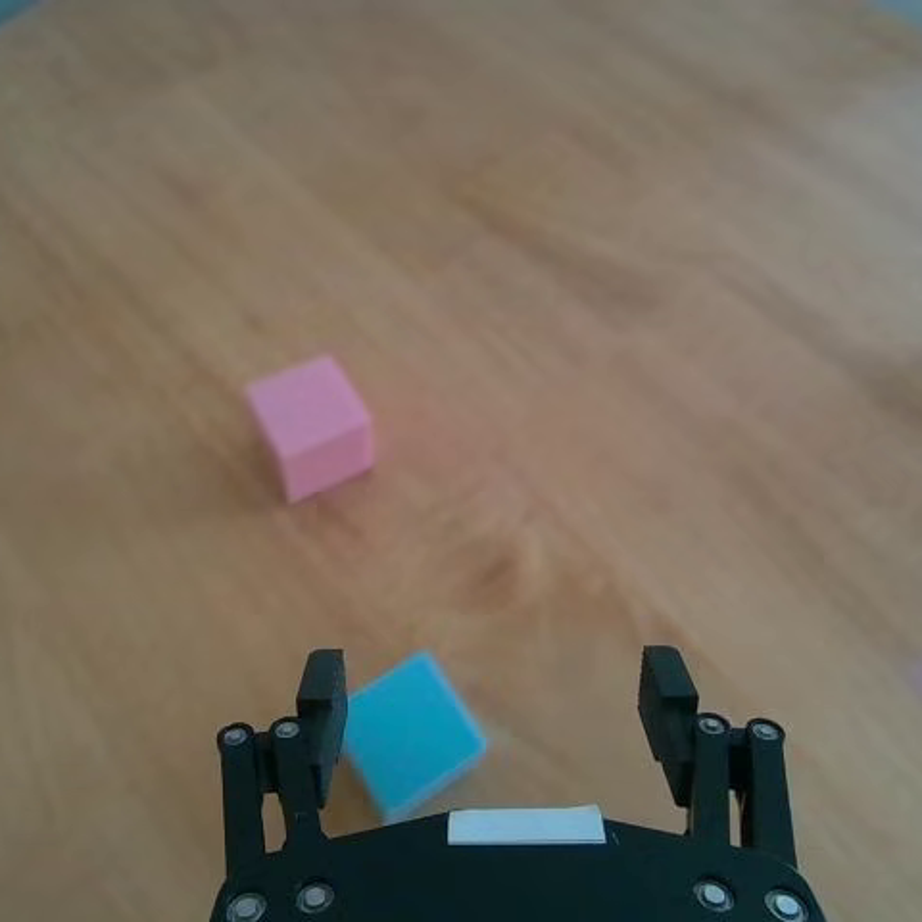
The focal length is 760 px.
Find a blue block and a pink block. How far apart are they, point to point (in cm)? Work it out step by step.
Blue block: at (412, 730), depth ≈ 19.1 cm
Pink block: at (312, 425), depth ≈ 23.4 cm
Gap in the image plane ≈ 8.7 cm
Depth gap = 23.4 - 19.1 = 4.3 cm
Total distance = √(gap in the image plane² + depth gap²) = √(8.7² + 4.3²) = 9.7 cm
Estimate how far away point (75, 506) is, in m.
0.248
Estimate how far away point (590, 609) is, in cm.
24.2
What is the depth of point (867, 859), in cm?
21.0
